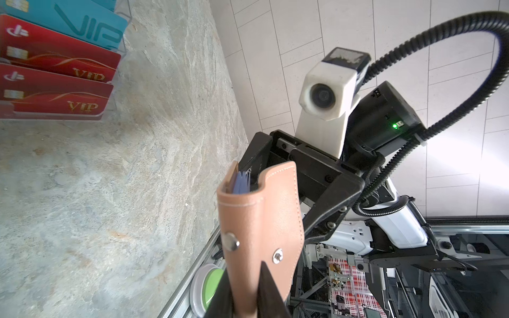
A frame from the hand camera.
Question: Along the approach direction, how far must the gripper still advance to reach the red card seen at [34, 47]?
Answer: ~12 cm

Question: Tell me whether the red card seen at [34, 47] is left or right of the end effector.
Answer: left

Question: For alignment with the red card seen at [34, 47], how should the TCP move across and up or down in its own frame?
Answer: 18 cm to the left; 11 cm up

